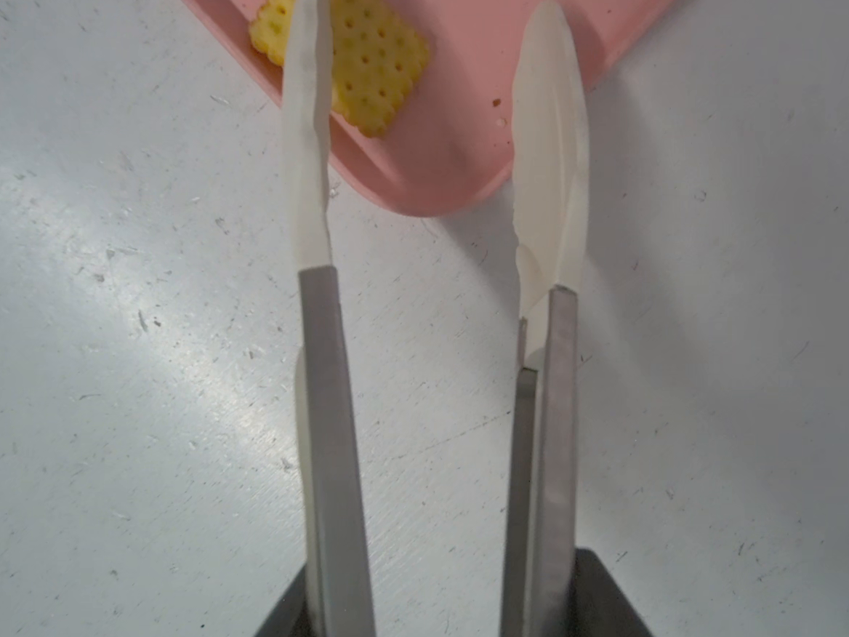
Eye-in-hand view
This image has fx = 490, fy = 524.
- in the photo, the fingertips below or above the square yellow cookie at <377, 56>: below
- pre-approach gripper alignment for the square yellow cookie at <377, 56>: left 1.5 centimetres and up 8.4 centimetres
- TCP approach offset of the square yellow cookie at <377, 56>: 10.1 centimetres
